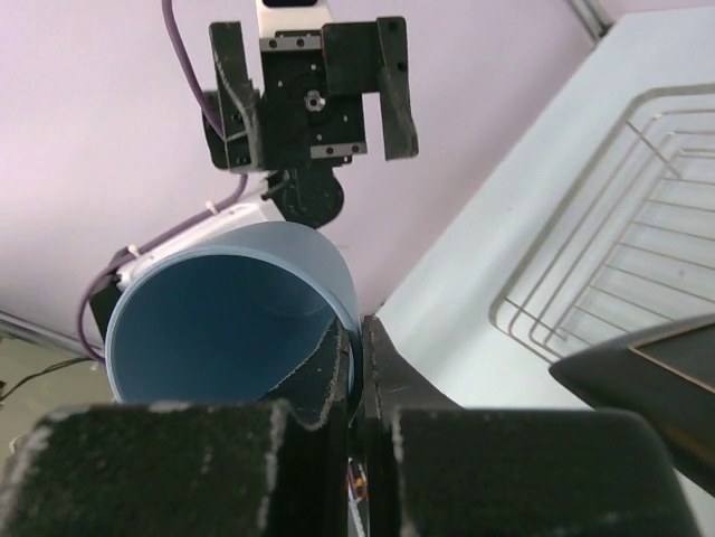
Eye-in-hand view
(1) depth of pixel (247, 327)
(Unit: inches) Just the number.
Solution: 7.7
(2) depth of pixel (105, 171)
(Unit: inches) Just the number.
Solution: 26.6
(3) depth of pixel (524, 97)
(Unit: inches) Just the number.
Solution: 31.9
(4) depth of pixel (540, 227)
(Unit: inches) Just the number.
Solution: 25.0
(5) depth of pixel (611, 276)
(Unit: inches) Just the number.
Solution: 20.0
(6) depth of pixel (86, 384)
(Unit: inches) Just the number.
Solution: 29.4
